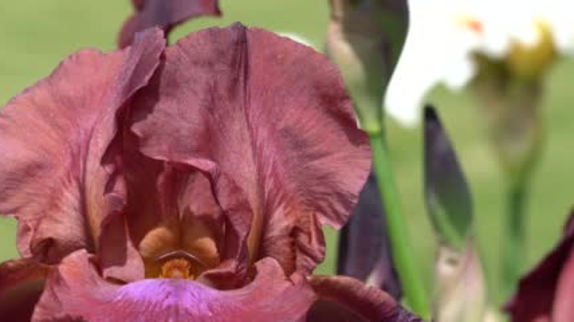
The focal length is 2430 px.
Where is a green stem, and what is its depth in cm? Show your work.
Position in the image: (398, 228)
Edge pixels: (373, 132), (421, 317)
Size in the image = sqrt((421 - 373)^2 + (317 - 132)^2) = 191 px
Physical size: about 5.1 cm
Distance from the camera = focal length * physical size / size in the image = 2430 * 5.1 / 191 = 64.9 cm
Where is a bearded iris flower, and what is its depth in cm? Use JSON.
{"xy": [181, 230], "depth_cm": 60.4}
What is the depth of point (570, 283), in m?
0.683
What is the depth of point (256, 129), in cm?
58.3
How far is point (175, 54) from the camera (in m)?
0.571
